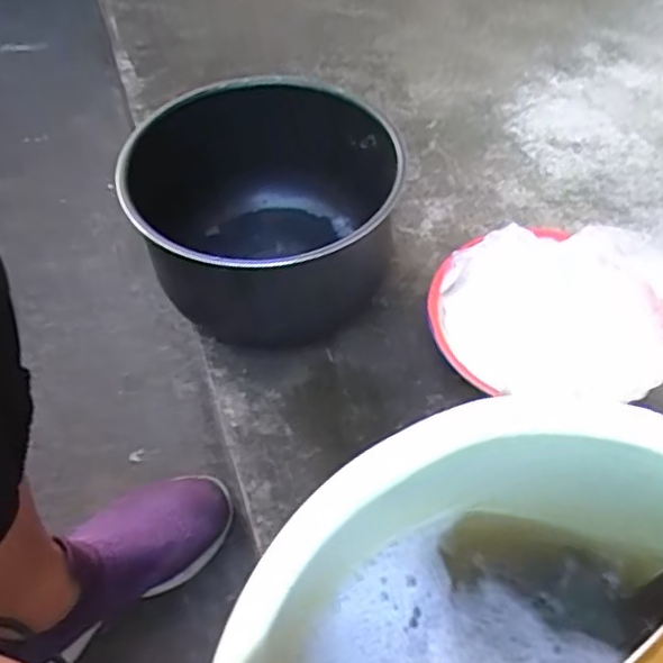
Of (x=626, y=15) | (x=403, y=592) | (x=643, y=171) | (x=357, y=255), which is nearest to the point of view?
(x=403, y=592)

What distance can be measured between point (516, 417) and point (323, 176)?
1.272 feet

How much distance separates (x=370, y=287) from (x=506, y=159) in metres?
0.278

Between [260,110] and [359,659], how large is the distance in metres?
0.478

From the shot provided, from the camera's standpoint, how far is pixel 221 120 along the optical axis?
0.650m

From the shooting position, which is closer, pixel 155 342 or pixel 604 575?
pixel 604 575

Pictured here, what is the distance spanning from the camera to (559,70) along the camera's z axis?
0.922 m

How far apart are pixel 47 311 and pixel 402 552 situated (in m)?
0.590

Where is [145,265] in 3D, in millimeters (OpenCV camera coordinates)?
(-241, -85, 901)

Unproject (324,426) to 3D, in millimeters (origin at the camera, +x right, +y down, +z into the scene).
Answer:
(-6, 80, 582)

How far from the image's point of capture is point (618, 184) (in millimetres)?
771

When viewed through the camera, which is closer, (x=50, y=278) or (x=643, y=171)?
(x=643, y=171)

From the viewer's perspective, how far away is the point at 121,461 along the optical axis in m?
0.721

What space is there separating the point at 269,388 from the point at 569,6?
790 mm

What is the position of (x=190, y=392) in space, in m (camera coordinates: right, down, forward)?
(-0.158, 0.069, 0.778)

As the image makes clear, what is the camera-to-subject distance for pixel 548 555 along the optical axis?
0.437m

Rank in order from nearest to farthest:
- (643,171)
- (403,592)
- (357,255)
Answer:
(403,592)
(357,255)
(643,171)

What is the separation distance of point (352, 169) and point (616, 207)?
0.949 feet

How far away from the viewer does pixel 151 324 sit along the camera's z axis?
0.846 meters

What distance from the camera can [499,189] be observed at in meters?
0.766

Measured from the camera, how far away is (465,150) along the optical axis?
81.7 centimetres

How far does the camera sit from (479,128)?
0.847 m

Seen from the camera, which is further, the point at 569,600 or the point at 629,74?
the point at 629,74
